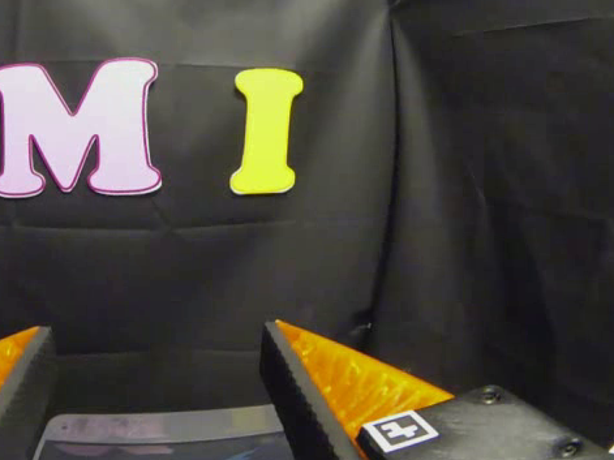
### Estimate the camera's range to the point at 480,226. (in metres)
0.864 metres

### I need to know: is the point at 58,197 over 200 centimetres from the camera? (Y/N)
N

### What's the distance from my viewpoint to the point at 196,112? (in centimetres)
80.6 centimetres

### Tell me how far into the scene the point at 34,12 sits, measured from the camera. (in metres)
0.609 metres

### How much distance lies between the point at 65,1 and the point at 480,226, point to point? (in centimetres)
100.6 centimetres

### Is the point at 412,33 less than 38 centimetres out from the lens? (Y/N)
N

